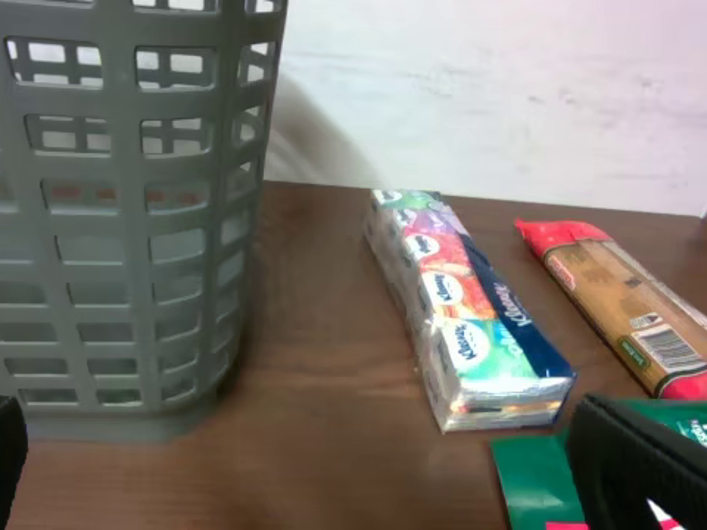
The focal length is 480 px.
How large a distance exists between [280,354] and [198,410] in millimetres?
85

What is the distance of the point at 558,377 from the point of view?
0.288 meters

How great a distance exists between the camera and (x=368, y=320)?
39.0cm

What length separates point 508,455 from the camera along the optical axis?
0.275m

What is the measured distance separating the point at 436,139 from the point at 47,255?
504mm

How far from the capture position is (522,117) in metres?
0.591

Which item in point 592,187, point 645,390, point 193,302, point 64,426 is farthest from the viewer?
point 592,187

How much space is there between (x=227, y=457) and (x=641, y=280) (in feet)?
1.215

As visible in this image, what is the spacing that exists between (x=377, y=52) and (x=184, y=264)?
1.419ft

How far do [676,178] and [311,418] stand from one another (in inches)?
23.68

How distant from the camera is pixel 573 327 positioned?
0.421 m

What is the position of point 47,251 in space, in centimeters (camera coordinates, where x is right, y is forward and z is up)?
(-11.2, 16.5, 0.5)

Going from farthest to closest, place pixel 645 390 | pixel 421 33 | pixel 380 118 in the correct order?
pixel 380 118
pixel 421 33
pixel 645 390

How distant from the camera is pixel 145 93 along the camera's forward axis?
0.139 meters

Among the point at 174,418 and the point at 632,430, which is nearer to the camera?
the point at 632,430

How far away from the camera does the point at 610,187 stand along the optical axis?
25.65 inches

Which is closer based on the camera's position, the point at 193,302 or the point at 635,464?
the point at 635,464

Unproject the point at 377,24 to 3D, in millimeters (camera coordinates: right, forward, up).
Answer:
(25, 520, 261)

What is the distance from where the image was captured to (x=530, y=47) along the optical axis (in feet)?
1.799

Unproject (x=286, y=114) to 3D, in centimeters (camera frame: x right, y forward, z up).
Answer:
(-8.1, 56.4, 18.0)

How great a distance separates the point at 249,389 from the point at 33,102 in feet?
0.724

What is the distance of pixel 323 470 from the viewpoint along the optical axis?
0.878 ft

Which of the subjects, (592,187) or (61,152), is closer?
(61,152)
